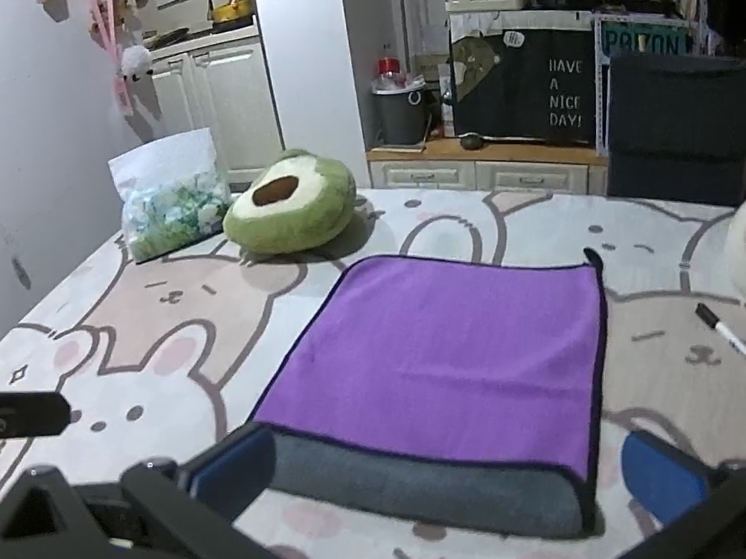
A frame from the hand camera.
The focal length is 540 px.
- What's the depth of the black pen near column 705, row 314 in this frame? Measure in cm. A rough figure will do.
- Depth: 50 cm.
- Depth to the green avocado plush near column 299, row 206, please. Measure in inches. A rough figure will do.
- The green avocado plush near column 299, row 206 sits about 24 in away.
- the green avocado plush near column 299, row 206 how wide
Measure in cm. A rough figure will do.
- Best guess: 17 cm.
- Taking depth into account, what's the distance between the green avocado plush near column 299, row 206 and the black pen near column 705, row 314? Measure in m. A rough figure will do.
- Straight line: 0.47 m.
